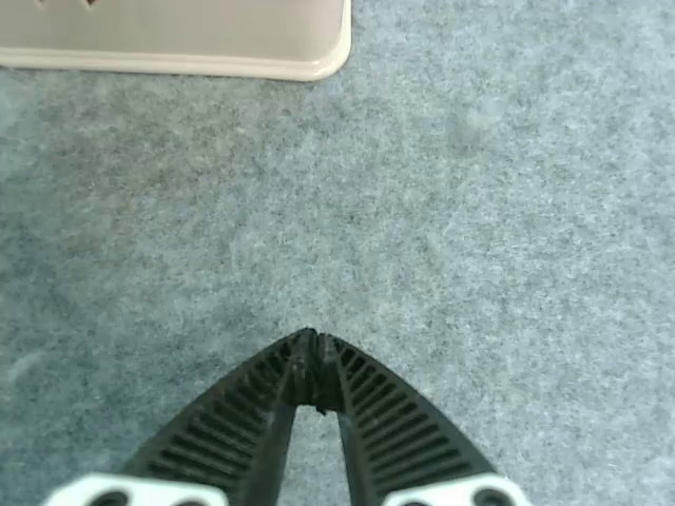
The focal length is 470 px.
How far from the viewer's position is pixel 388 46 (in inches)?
7.55

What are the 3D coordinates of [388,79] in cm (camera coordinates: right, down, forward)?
(1.5, -6.8, 18.7)

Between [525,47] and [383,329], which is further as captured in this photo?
[525,47]

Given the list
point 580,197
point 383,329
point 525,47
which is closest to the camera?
point 383,329

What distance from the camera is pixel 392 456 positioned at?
84mm

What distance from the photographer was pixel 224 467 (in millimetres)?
80

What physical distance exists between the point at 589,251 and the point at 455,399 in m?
0.072

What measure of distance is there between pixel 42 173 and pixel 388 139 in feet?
0.401

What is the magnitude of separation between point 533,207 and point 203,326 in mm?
122

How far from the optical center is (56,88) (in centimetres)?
17.6

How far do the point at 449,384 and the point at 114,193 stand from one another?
0.129 m

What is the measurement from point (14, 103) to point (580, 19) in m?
0.227

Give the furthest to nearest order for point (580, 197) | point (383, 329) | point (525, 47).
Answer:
point (525, 47) > point (580, 197) > point (383, 329)

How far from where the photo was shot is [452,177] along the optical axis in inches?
6.88

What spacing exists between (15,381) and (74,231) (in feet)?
0.162

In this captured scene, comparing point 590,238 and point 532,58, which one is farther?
point 532,58

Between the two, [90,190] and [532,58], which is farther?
[532,58]

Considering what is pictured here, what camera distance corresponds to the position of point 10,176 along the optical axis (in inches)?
6.43

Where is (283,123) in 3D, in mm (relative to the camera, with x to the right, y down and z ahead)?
(-25, -49, 177)

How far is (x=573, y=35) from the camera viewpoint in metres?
0.200

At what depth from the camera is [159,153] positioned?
0.170 m

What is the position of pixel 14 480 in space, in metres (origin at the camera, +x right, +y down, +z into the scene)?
(-0.096, 0.064, 0.134)

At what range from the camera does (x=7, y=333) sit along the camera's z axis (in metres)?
0.146
